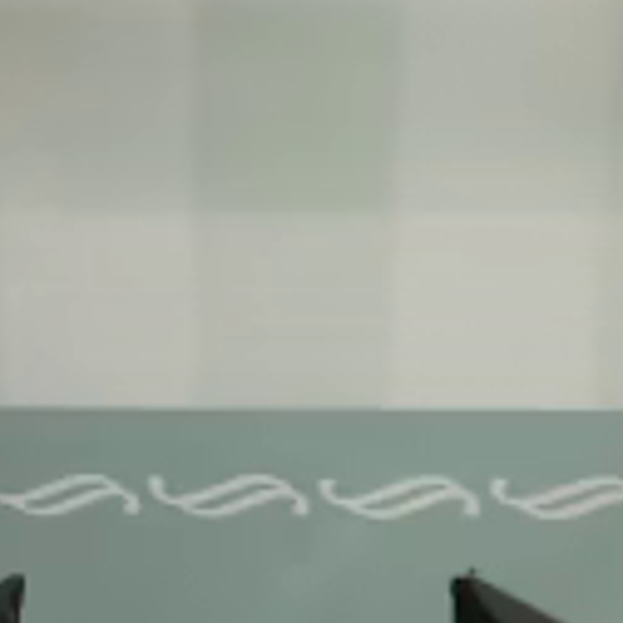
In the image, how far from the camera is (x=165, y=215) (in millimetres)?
252

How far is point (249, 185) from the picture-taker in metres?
0.251

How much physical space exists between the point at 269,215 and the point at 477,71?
0.053 meters

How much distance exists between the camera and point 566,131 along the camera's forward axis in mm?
250

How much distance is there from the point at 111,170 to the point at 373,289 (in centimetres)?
6.4

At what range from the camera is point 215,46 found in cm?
24.6

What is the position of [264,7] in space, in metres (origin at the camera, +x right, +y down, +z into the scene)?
(-0.010, -0.064, 0.245)

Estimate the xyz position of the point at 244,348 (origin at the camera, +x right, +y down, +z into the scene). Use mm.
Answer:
(-15, 8, 256)

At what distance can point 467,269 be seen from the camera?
0.255 m

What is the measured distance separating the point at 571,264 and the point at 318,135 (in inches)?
2.45

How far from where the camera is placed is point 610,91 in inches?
9.80

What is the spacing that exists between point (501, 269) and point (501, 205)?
0.014m

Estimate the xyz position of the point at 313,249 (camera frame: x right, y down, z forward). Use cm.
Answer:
(0.0, -1.4, 25.3)

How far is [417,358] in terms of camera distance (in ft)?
0.846

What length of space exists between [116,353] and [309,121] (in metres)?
0.067

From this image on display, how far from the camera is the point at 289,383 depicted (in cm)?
25.8

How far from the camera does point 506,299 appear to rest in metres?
0.256
